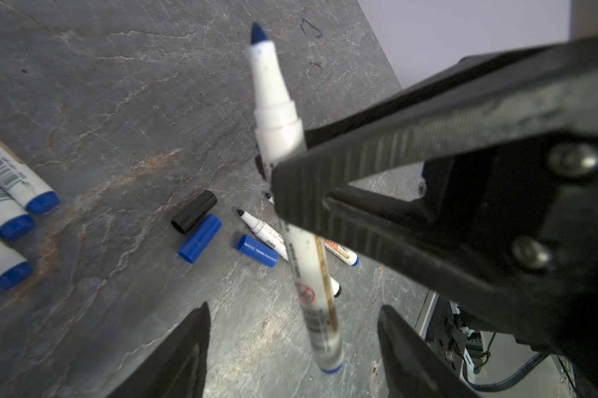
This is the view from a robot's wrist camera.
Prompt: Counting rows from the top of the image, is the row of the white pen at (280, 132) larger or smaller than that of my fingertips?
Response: smaller

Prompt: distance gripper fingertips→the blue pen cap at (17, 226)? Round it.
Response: around 14 centimeters

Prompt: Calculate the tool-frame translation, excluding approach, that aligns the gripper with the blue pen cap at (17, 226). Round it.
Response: 14 centimeters left, then 2 centimeters up

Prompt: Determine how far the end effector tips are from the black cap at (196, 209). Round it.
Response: around 11 centimeters

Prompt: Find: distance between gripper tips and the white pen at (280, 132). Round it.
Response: around 7 centimeters

